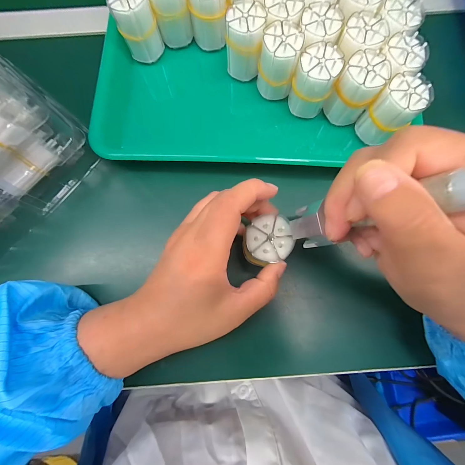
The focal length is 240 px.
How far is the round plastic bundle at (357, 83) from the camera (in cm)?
23.4
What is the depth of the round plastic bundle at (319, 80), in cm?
23.5
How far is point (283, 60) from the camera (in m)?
0.222
